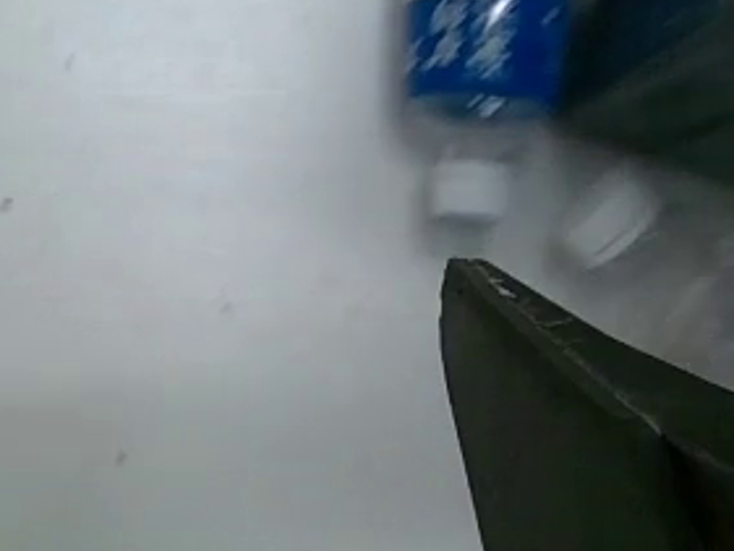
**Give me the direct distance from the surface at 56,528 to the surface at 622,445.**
35.8 cm.

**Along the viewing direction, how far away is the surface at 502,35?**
40.0 cm.

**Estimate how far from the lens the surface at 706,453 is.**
8.5 cm.

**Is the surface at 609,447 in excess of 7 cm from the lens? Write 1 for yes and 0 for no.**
1

